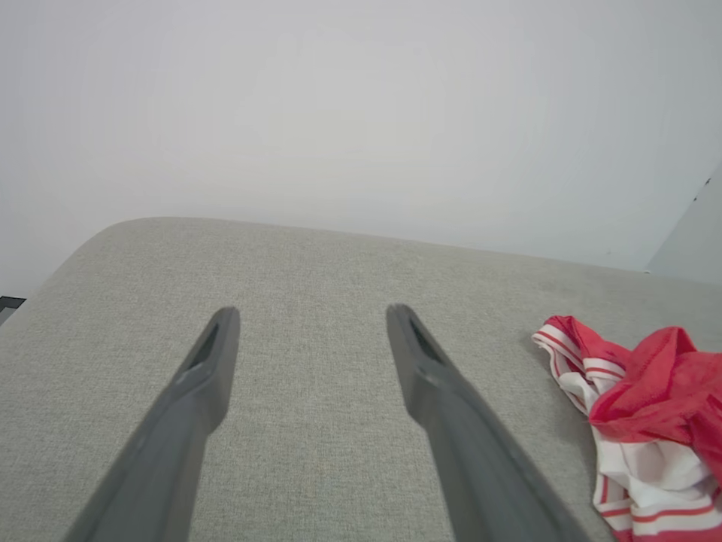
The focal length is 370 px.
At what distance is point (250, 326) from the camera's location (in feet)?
1.052

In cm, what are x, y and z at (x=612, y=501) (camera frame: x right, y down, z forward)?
(16.6, 15.3, 26.1)

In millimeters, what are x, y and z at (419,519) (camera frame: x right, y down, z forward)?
(35, 151, 231)

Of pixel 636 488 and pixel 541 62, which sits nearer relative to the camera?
pixel 636 488

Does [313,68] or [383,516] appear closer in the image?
[383,516]

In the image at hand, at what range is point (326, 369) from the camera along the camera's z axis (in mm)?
297

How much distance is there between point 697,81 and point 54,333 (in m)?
0.978

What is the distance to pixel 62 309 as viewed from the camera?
30.9 cm

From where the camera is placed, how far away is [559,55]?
0.591 metres

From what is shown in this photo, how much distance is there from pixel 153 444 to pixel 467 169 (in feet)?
2.262

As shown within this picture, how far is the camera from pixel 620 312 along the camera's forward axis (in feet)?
1.492

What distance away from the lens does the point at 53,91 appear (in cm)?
51.5

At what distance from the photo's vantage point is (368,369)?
30.5 centimetres

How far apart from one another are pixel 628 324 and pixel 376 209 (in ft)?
1.344

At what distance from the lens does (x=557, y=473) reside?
10.66 inches

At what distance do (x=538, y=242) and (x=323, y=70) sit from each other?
0.537 metres

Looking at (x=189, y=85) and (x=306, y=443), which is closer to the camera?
(x=306, y=443)

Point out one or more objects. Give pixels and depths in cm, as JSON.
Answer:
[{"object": "garment", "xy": [678, 421], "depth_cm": 26.3}]
